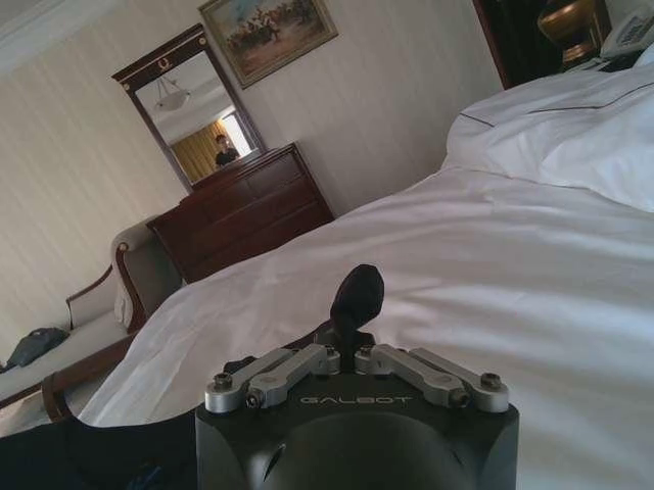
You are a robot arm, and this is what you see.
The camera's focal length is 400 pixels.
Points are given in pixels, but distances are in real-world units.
Please compute the straight-line distance between the spot at pixel x=428, y=81 and the spot at pixel x=319, y=41.
0.9 m.
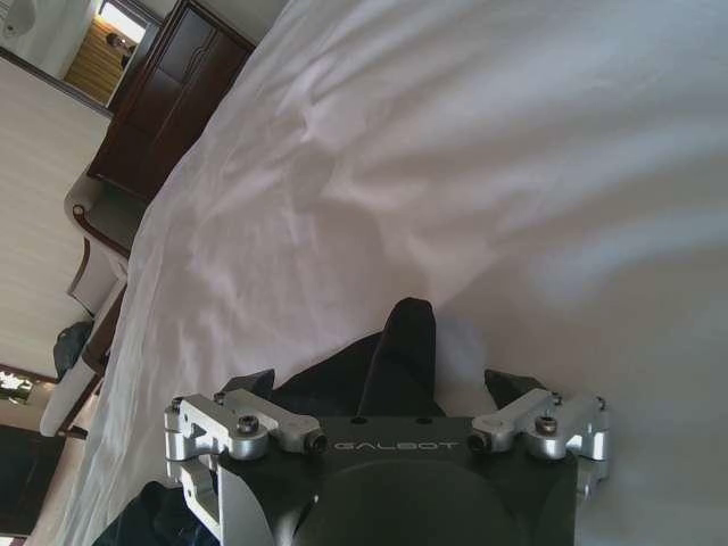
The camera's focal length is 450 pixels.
Please compute the straight-line distance between the spot at pixel x=79, y=397 and the spot at pixel x=685, y=425.
3.8 m.
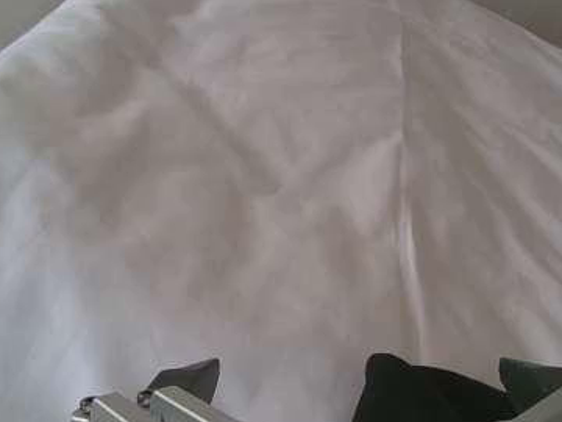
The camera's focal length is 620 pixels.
Please compute the straight-line distance between the spot at pixel x=256, y=257 and the spot at pixel x=484, y=182.
0.3 m.
